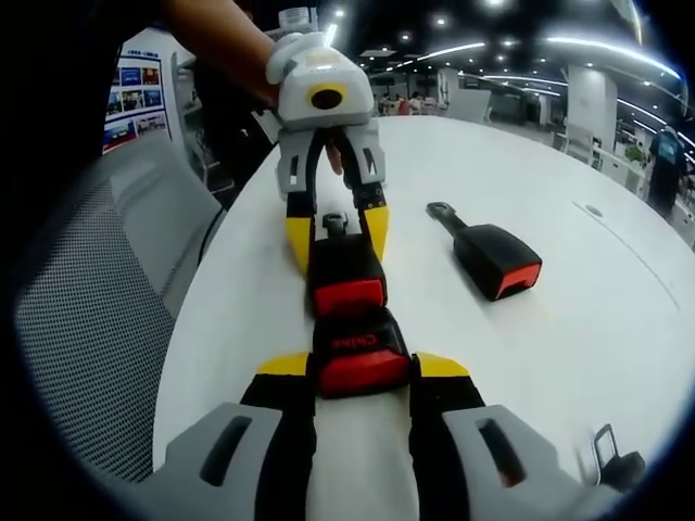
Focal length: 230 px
| the spot at pixel (395, 89) range from camera | 4743 mm |
| viewer distance to the spot at pixel (193, 181) | 295 mm |
| the spot at pixel (412, 148) camera depth | 552 mm |
| the spot at pixel (229, 422) depth from viewpoint | 48 mm |
